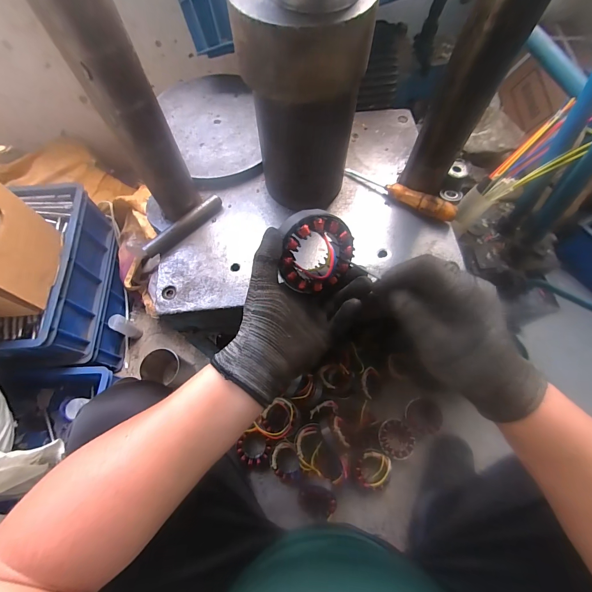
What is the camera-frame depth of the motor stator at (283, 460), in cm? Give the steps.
Edge pixels: (285, 440), (285, 480)
True size across the view ≈ 9.3 cm
Size in the image = 480 - 440 = 40 px
Focal length ≈ 300 px
Distance from the camera = focal length · true size / size in the image = 300 · 9.3 / 40 = 69.8 cm
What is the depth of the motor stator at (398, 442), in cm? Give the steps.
Edge pixels: (396, 419), (396, 460)
True size across the view ≈ 10.1 cm
Size in the image = 460 - 419 = 41 px
Distance from the camera = focal length · true size / size in the image = 300 · 10.1 / 41 = 73.9 cm
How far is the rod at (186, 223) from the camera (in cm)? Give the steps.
Edge pixels: (142, 259), (220, 198)
True size across the view ≈ 15.5 cm
Size in the image = √((220 - 142)² + (259 - 198)²) = 99 px
Distance from the camera = focal length · true size / size in the image = 300 · 15.5 / 99 = 47.0 cm
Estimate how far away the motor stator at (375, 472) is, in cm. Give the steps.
Edge pixels: (373, 450), (373, 490)
True size across the view ≈ 9.5 cm
Size in the image = 490 - 450 = 40 px
Distance from the camera = focal length · true size / size in the image = 300 · 9.5 / 40 = 71.2 cm
